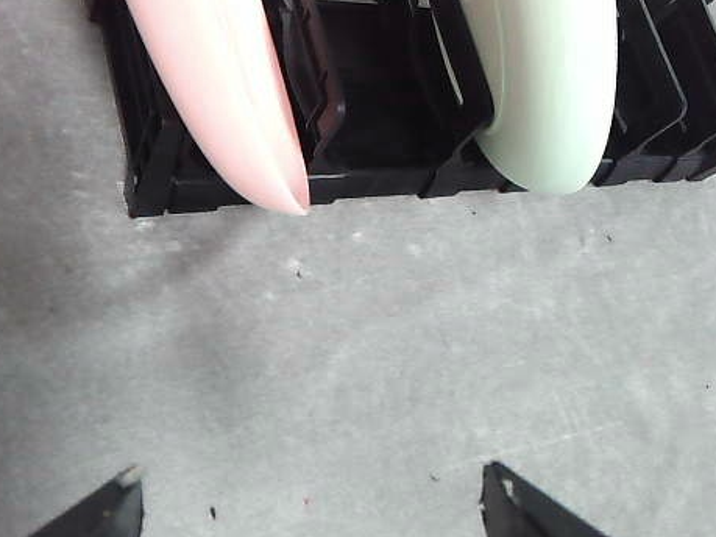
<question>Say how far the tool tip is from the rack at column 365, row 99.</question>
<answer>0.307m</answer>
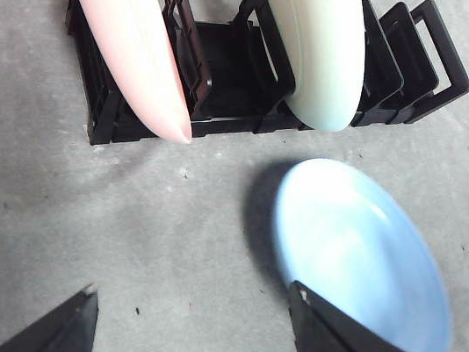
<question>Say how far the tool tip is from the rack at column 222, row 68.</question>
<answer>0.315m</answer>
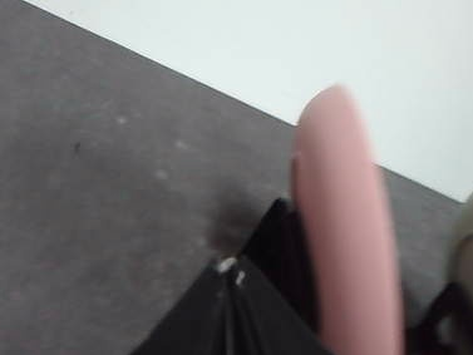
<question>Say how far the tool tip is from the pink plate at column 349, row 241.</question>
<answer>0.164m</answer>
